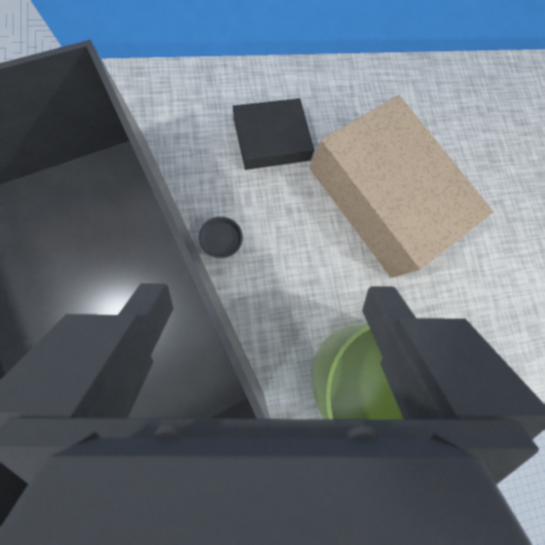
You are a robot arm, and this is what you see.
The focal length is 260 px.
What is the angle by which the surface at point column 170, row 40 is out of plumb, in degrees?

0 deg

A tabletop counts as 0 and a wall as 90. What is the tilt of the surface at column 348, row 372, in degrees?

0 deg

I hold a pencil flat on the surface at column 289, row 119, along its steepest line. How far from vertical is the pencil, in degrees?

90 deg

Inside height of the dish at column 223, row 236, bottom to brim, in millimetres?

8 mm

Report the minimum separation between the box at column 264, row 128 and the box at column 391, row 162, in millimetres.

9 mm

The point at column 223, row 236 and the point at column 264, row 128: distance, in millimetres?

170 mm

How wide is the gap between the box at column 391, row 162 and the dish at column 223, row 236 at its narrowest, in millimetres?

145 mm

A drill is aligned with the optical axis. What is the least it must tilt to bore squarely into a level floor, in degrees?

12 deg

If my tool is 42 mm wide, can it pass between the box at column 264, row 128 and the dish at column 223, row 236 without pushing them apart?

Yes

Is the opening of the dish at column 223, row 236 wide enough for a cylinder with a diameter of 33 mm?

Yes

